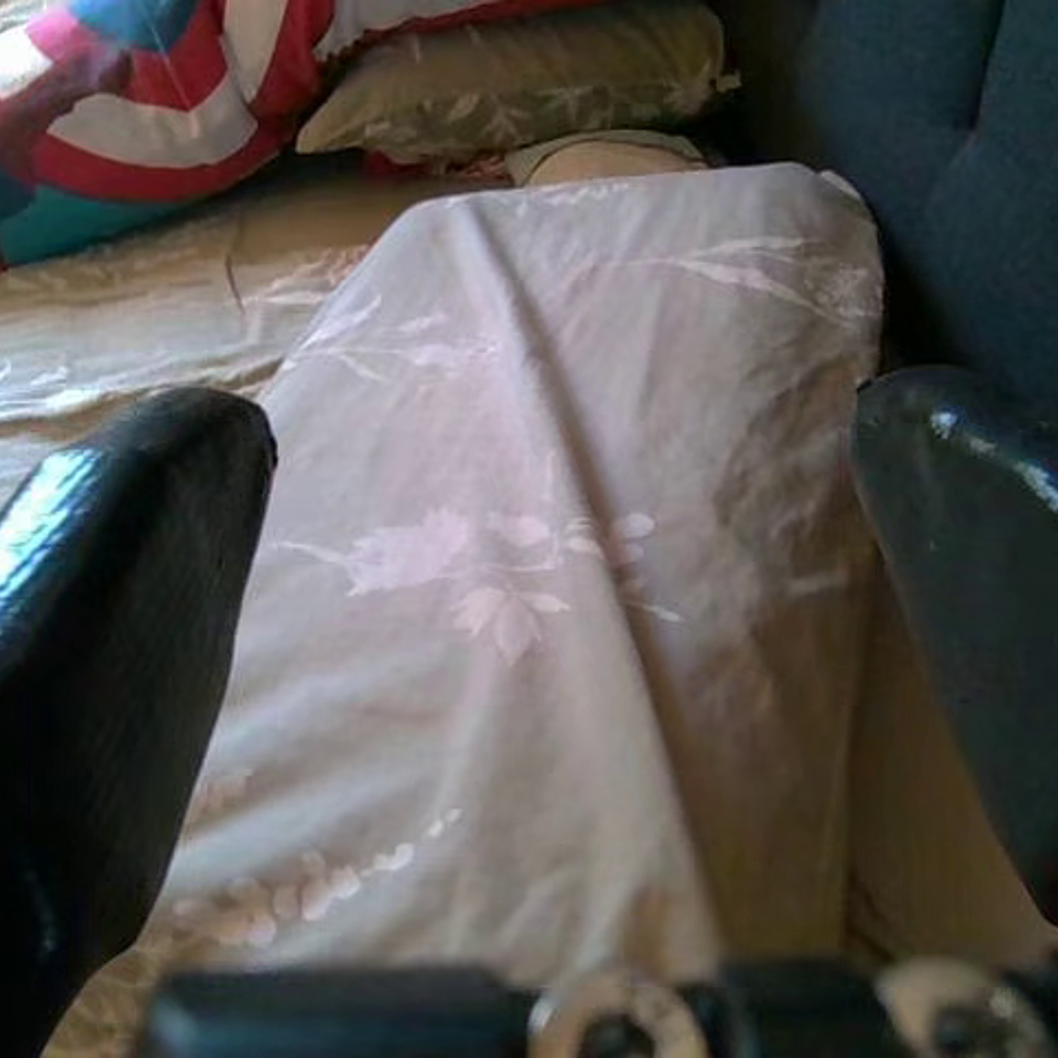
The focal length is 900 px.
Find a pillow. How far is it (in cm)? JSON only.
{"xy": [503, 87], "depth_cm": 82.2}
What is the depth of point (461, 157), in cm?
87.8
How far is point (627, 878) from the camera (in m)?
0.258
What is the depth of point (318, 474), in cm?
46.1
